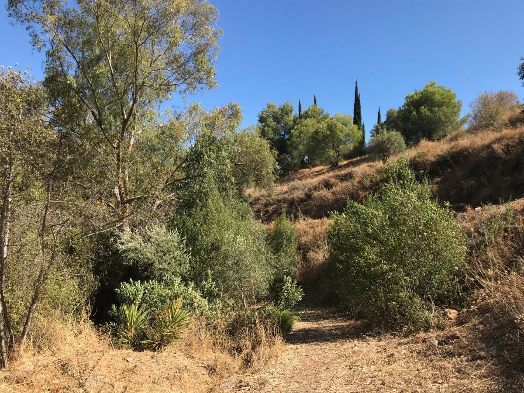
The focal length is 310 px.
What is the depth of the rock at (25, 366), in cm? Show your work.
Edges: (14, 367), (33, 364)
True size ≈ 30.0 cm
Size in the image = √((33 - 14)² + (367 - 364)²) = 19 px
Depth = focal length × true size / size in the image = 310 × 30.0 / 19 = 489.5 cm
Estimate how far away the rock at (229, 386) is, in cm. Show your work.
Edges: (218, 388), (238, 382)
True size ≈ 30.0 cm
Size in the image = √((238 - 218)² + (388 - 382)²) = 21 px
Depth = focal length × true size / size in the image = 310 × 30.0 / 21 = 442.9 cm
